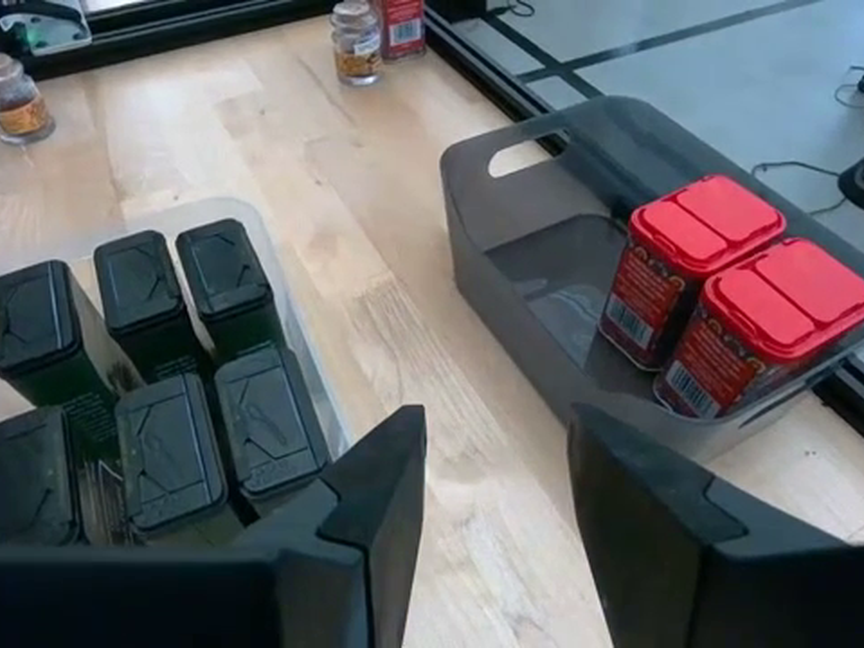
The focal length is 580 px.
[request] If you were moving the red-topped container at pixel (711, 224) instead, would you move it left or right, as the camera sees it, to put it dead centre?
Options: right | left
[reply] left
[request] The red-topped container at pixel (711, 224) sits toward which compass direction, west or east, if this photo was taken with the camera level and looking north?
Options: west | east
[reply] east
